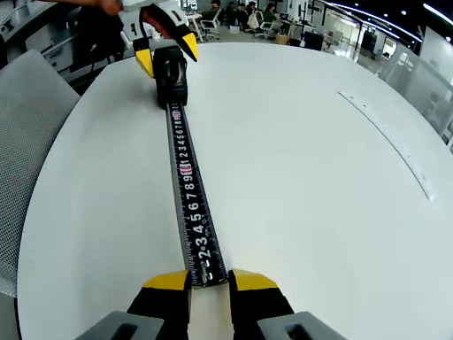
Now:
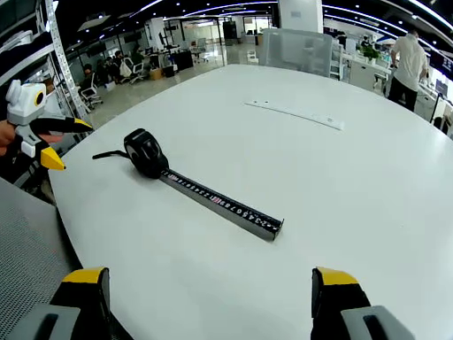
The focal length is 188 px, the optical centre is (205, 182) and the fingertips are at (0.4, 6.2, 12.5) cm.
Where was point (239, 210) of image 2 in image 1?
[191, 195]
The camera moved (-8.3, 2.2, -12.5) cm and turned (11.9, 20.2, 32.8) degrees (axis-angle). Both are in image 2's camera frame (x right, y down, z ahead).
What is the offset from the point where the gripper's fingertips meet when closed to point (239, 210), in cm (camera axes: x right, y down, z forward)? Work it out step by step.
Match in image 1: (191, 195)
Lens distortion: small
Without the rotation = (191, 195) rotated by (-11.9, -20.2, -32.8) degrees = (144, 263)
Shift in x = 144 - 239 = -95 px
Pixels from centre = 144 - 205 = -61 px
Depth = (focal length * move right - pixels from centre * move ahead) / shift = (188 * (-8.3) - (-61) * (-12.5)) / (-95) = (-1560.4 - 762.5) / (-95) = -2322.9 / (-95) = 24.5 cm
Right of the camera = (x - centre x) * depth / focal length = (239 - 205) * 24.5 / 188 = 4.4 cm
Down from the camera = (y - centre y) * depth / focal length = (210 - 182) * 24.5 / 188 = 3.6 cm
Offset = (right, down, depth) - fingertips = (4.4, 3.6, 24.5) - (0.4, 6.2, 12.5) = (4.0, -2.6, 12.0) cm
Between the fingers? no
